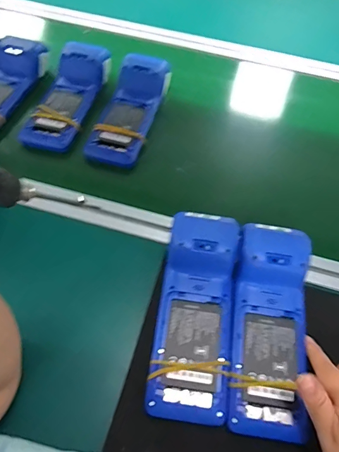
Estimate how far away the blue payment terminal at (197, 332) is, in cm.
38.7
